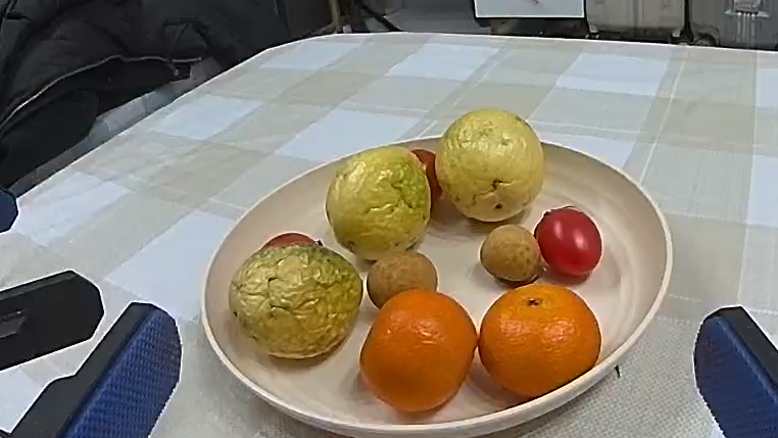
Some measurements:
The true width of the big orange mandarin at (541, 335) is 4.4 cm.
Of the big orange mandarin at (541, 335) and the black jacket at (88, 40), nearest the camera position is the big orange mandarin.
